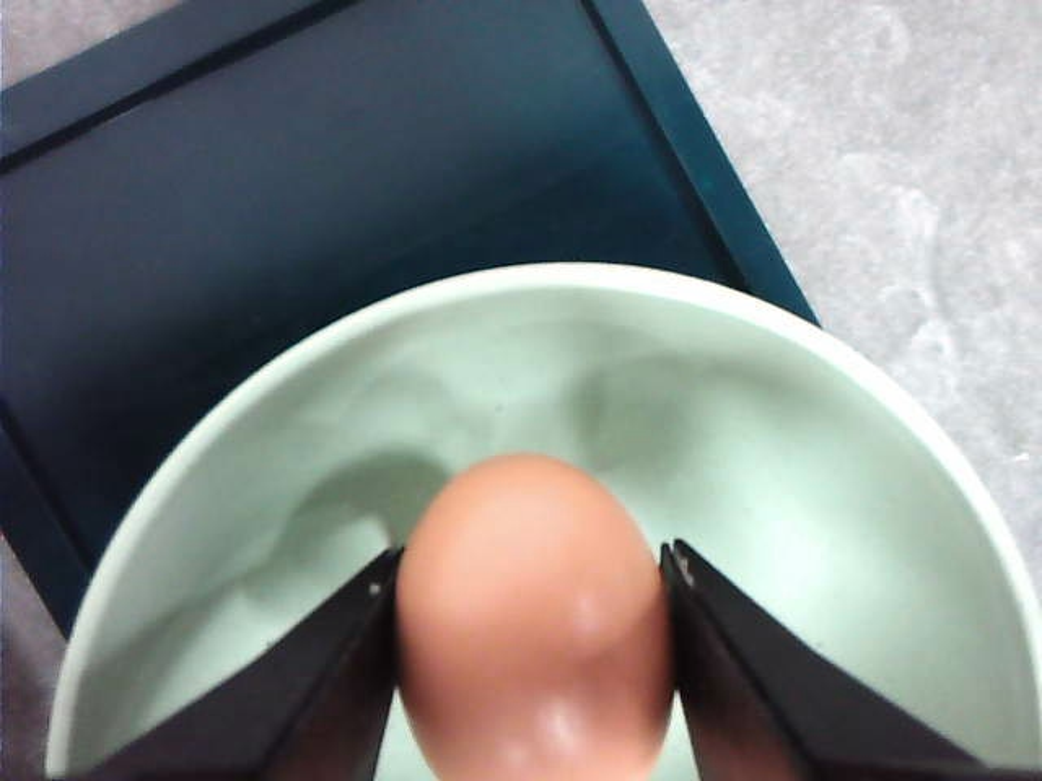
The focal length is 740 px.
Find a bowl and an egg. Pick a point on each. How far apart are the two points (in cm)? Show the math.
Bowl: at (743, 431), depth ≈ 12.7 cm
Egg: at (533, 619), depth ≈ 9.7 cm
Gap in the image plane ≈ 4.2 cm
Depth gap = 12.7 − 9.7 = 3.0 cm
Straight-line distance = √(gap in the image plane² + depth gap²) = √(4.2² + 3.0²) = 5.2 cm
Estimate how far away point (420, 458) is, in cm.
13.8
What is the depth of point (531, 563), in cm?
10.0
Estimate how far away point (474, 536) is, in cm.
10.3
